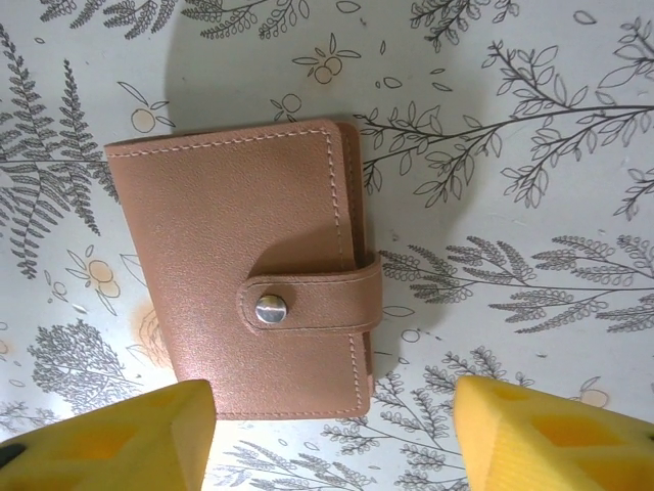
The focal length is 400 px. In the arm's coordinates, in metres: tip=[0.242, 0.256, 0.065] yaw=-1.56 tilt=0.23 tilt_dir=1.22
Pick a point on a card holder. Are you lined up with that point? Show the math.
Card holder: at (246, 220)
Spot straight below the gripper: (355, 324)
Gap right in the image: about -0.033 m
Gap up in the image: about 0.032 m
Image right, in the arm's axes = (cos(yaw), sin(yaw)) = (cos(-1.56), sin(-1.56)) = (0.011, -1.000)
Image up, in the arm's axes = (-sin(yaw), cos(yaw)) = (1.000, 0.011)
Move = gap right * image right + gap up * image up = -0.033 * (0.011, -1.000) + 0.032 * (1.000, 0.011) = (0.032, 0.033) m
New position = tip + move = (0.242, 0.256) + (0.032, 0.033) = (0.274, 0.289) m
Length of the move = sqrt(0.032^2 + 0.033^2) = 0.046 m
Lined up (within 0.02 m)? 0.046 >= 0.02, so no
